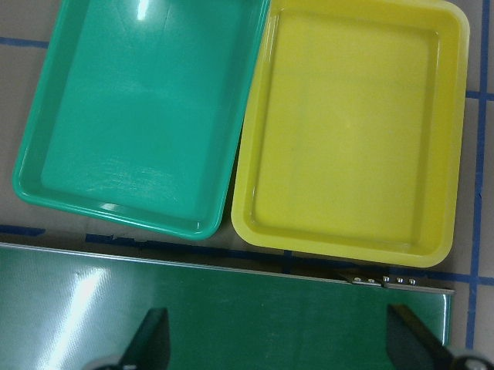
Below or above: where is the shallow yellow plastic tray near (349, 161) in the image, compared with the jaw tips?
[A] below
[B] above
[B]
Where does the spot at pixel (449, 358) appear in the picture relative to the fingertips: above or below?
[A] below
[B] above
[A]
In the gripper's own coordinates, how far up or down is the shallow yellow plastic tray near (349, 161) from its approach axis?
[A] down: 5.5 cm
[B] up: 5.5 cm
[B]
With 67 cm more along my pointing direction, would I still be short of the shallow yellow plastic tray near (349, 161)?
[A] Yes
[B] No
[B]
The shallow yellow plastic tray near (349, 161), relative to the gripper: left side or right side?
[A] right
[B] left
[A]
